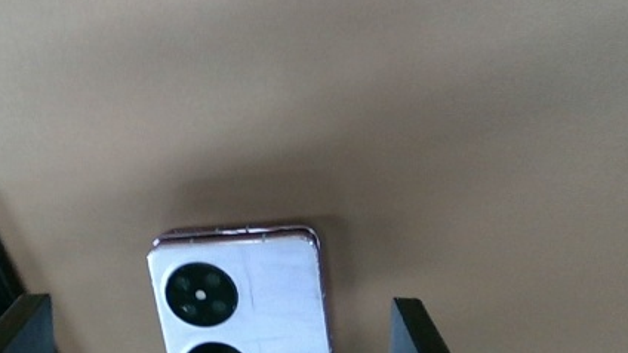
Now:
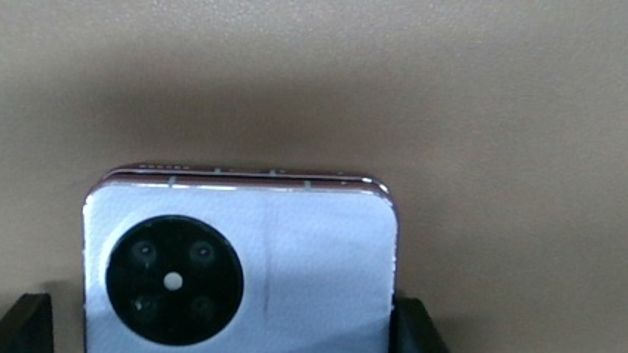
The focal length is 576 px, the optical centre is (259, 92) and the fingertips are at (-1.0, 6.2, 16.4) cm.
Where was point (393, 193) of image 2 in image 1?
[320, 232]
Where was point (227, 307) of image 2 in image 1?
[231, 304]
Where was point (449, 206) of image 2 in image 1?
[355, 234]
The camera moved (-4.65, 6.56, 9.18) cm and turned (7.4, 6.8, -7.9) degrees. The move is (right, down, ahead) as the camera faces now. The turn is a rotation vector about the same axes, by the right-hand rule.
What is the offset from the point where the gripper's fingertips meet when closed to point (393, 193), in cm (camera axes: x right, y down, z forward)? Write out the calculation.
In image 1: (320, 232)
Lens distortion: small
With the camera's turn undone = (320, 232) rotated by (-7.4, -6.8, 7.9) degrees = (227, 316)
Disparity in x = 227 − 393 = -166 px
Pixels from centre = 227 − 259 = -32 px
Depth = (focal length × move right − pixels from centre × move ahead) / disparity = (576 × (-4.65) − (-32) × 9.18) / (-166) = (-2678.4 − (-293.76)) / (-166) = -2384.64 / (-166) = 14.4 cm
Right of the camera = (x − centre x) × depth / focal length = (393 − 259) × 14.4 / 576 = 3.4 cm
Down from the camera = (y − centre y) × depth / focal length = (193 − 92) × 14.4 / 576 = 2.5 cm
Offset = (right, down, depth) − fingertips = (3.4, 2.5, 14.4) − (-1.0, 6.2, 16.4) = (4.4, -3.7, -2.0) cm
Would closing now pinch that exact spot? no
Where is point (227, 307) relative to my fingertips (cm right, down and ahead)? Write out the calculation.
In image 1: (231, 304)
Lens distortion: small
With the camera's turn undone = (231, 304) rotated by (-7.4, -6.8, 7.9) degrees = (121, 386)
Disparity in x = 121 − 227 = -106 px
Pixels from centre = 121 − 259 = -138 px
Depth = (focal length × move right − pixels from centre × move ahead) / disparity = (576 × (-4.65) − (-138) × 9.18) / (-106) = (-2678.4 − (-1266.84)) / (-106) = -1411.56 / (-106) = 13.3 cm
Right of the camera = (x − centre x) × depth / focal length = (227 − 259) × 13.3 / 576 = -0.7 cm
Down from the camera = (y − centre y) × depth / focal length = (307 − 92) × 13.3 / 576 = 5.0 cm
Offset = (right, down, depth) − fingertips = (-0.7, 5.0, 13.3) − (-1.0, 6.2, 16.4) = (0.3, -1.2, -3.1) cm
Would closing now pinch that exact spot? maybe
